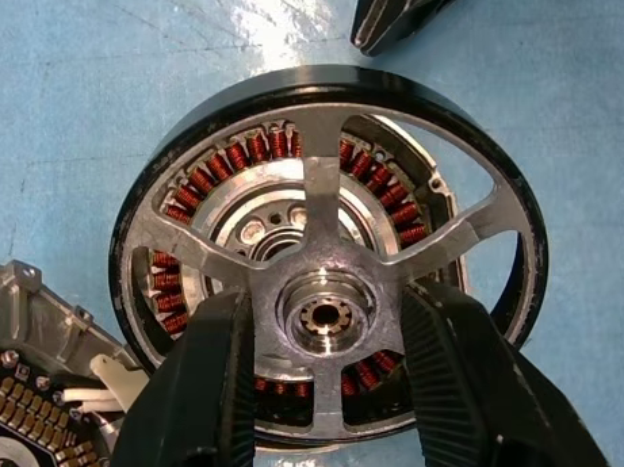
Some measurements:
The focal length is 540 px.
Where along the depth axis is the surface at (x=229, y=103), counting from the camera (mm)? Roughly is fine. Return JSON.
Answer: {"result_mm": 81}
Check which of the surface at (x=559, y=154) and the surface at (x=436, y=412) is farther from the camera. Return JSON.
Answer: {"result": "surface at (x=559, y=154)"}
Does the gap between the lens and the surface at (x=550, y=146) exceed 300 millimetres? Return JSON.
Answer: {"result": false}
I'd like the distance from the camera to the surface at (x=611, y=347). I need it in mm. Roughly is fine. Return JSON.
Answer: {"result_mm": 176}
